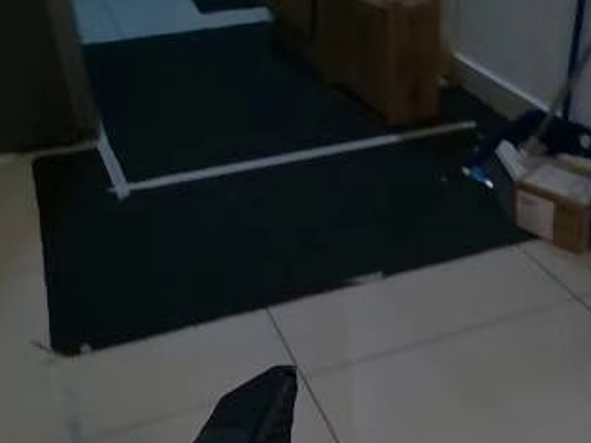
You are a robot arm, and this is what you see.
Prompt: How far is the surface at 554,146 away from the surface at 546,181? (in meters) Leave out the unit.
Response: 0.25

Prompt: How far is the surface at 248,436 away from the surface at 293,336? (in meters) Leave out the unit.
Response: 1.19

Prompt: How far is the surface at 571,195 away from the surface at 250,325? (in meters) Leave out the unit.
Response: 0.62

